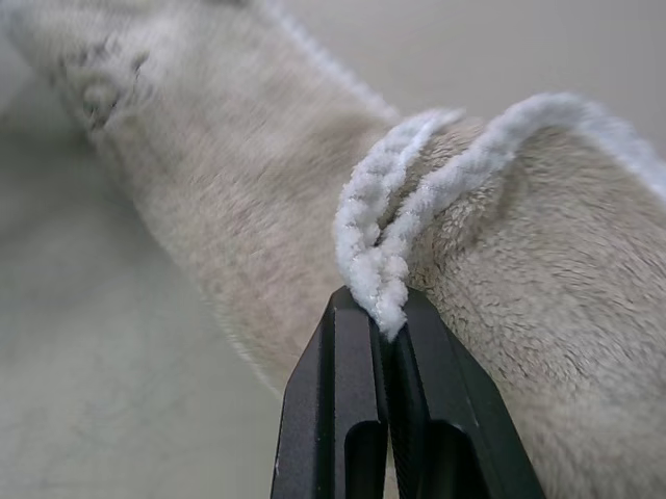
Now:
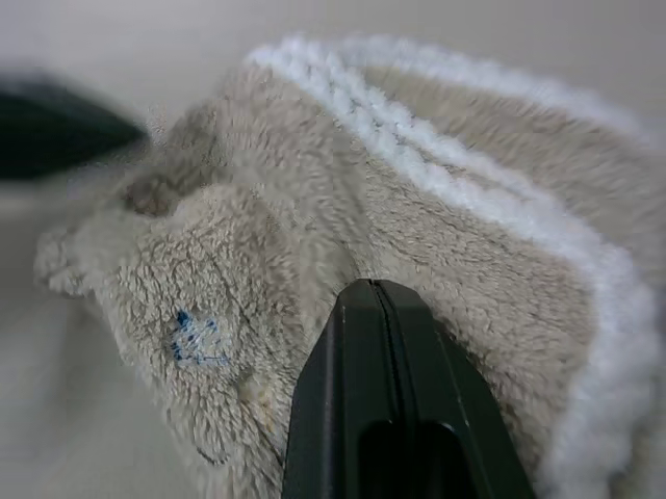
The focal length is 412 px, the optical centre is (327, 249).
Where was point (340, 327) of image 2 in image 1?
on the gripper
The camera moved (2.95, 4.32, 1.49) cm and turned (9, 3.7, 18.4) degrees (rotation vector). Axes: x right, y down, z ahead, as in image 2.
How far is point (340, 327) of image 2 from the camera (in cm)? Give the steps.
Match in image 1: it moves with the camera, so can't triangulate
Depth by eye: about 7.1 cm
